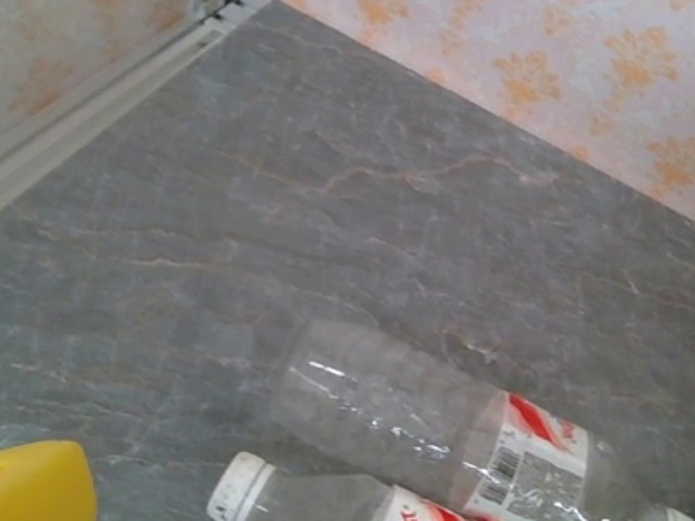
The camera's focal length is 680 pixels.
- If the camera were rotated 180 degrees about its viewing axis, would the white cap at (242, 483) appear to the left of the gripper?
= no
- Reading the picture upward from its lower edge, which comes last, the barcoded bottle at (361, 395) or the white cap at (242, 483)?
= the barcoded bottle
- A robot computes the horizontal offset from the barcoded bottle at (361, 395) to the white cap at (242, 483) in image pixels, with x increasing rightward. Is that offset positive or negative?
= negative
